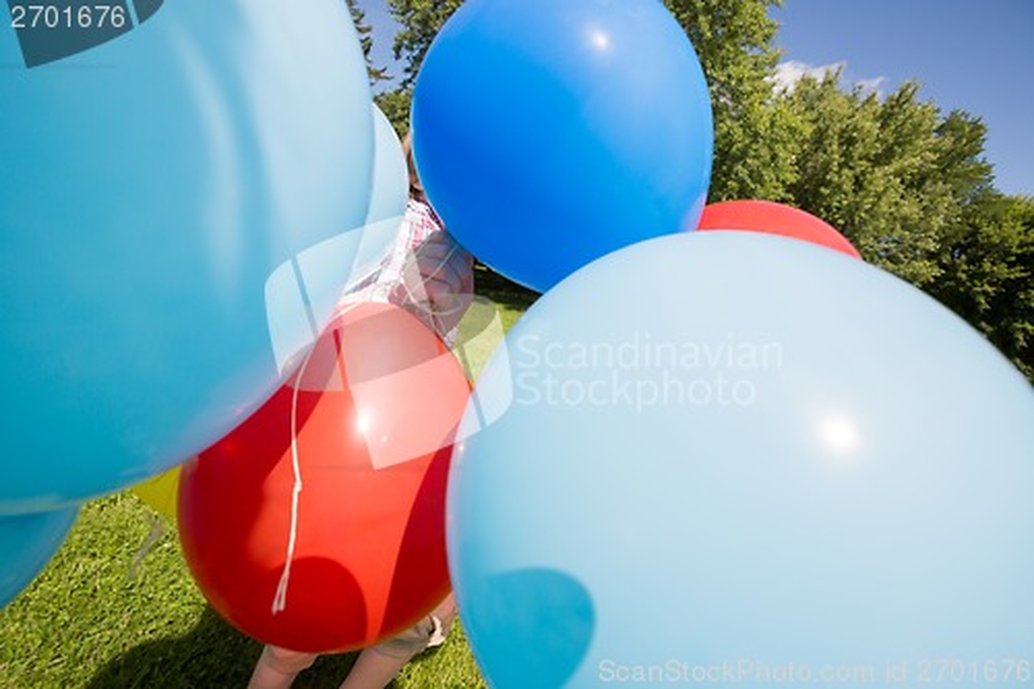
Could you estimate how far the balloon string seen at (298, 483) is from the camera (millimetres)? Digits only. 623
how far away is the spot at pixel (1, 23) from the camera in this shot
(Unit: millimetres) Digits only. 405
What distance is the red balloon seen at (344, 491) from the camera at (millimetres)? Digits only. 633
